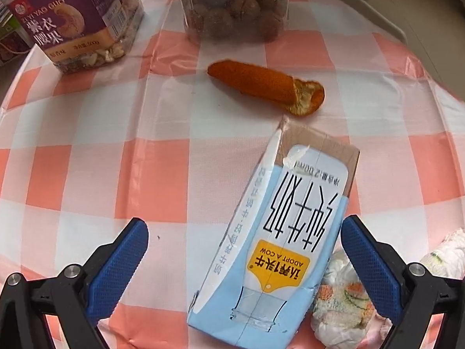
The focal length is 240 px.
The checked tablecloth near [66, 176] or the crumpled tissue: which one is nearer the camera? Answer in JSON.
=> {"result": "crumpled tissue"}
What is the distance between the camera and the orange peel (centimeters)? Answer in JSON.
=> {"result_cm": 15.7}
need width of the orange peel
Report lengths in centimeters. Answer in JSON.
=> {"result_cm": 2.2}
